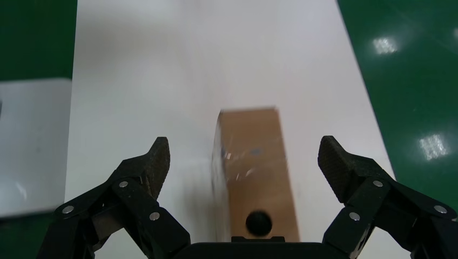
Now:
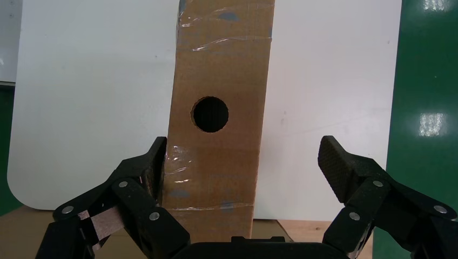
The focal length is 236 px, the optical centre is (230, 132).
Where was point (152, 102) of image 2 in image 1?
[183, 207]
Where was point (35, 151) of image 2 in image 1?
out of view
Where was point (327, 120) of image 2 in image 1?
hidden
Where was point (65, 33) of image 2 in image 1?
[102, 166]
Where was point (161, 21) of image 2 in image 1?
[178, 138]
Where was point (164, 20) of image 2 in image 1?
[181, 136]
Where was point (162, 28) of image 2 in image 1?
[181, 143]
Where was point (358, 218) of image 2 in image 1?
on the gripper
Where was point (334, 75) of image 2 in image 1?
hidden
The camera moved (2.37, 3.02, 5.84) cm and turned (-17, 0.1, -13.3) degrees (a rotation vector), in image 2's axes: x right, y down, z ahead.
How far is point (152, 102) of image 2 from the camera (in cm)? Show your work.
Same point in image 1: (183, 207)
Lens distortion: small
With the camera's turn undone = (183, 207) rotated by (17, -0.1, 13.3) degrees = (177, 123)
Disparity in x = 177 - 152 = 25 px
Pixels from centre = 177 - 230 = -53 px
Depth = (focal length * move right - pixels from centre * move ahead) / disparity = (236 * 2.37 - (-53) * 5.84) / 25 = (559.32 - (-309.52)) / 25 = 868.84 / 25 = 34.8 cm
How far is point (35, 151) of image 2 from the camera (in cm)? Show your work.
Same point in image 1: out of view, so can't triangulate
Estimated depth ~ 34.1 cm
